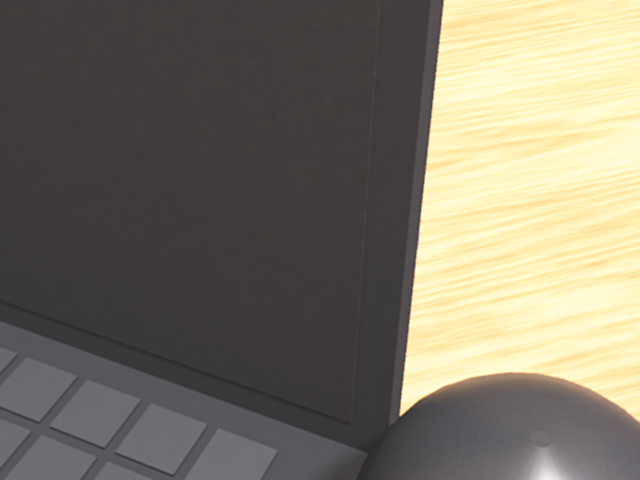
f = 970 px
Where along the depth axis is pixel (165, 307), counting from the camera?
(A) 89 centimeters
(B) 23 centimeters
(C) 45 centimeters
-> B
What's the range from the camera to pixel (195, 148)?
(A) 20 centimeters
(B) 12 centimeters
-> A
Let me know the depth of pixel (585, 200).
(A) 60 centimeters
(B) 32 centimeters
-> B
